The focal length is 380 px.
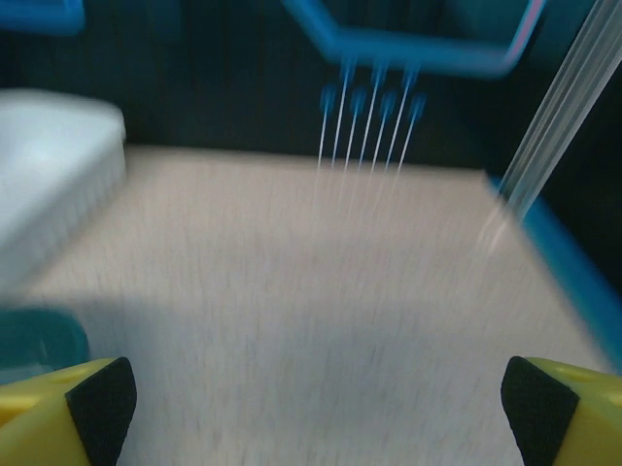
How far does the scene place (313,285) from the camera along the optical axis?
34.1 cm

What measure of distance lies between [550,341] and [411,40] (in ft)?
1.101

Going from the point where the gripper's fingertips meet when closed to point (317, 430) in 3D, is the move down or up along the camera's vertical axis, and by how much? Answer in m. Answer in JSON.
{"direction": "down", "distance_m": 0.093}

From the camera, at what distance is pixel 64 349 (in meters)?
0.216

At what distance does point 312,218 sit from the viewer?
1.344 ft

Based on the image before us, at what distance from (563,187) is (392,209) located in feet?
0.754

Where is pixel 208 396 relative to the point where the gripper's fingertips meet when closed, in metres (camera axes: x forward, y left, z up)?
(0.164, 0.072, -0.074)

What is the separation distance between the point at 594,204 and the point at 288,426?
413 mm

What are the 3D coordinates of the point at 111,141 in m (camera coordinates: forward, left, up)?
(0.399, 0.212, 0.101)

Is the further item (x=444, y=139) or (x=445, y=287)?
(x=444, y=139)

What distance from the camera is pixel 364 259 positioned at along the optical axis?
1.222 ft

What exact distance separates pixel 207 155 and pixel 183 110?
6.1 cm

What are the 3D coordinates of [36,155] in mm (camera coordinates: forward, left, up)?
(441, 324, 95)

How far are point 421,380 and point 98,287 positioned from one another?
0.884 ft

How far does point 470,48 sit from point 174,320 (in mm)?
422

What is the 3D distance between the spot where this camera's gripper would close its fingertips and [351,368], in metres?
0.204

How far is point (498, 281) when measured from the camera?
14.59 inches

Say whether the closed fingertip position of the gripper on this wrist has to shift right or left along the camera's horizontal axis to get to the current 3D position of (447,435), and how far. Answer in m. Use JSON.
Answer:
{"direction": "right", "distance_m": 0.090}

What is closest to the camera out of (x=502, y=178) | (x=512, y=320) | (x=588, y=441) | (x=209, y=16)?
(x=588, y=441)

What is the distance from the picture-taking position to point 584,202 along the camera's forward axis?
440 millimetres

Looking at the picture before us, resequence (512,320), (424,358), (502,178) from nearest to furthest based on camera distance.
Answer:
(424,358) → (512,320) → (502,178)

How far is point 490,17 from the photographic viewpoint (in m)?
0.407

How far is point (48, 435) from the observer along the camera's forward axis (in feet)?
0.213

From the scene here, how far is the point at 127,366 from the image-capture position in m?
0.091

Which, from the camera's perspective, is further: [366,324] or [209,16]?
[209,16]

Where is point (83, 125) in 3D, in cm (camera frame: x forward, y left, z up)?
(42.7, 26.0, 12.6)

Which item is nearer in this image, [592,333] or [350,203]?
[592,333]
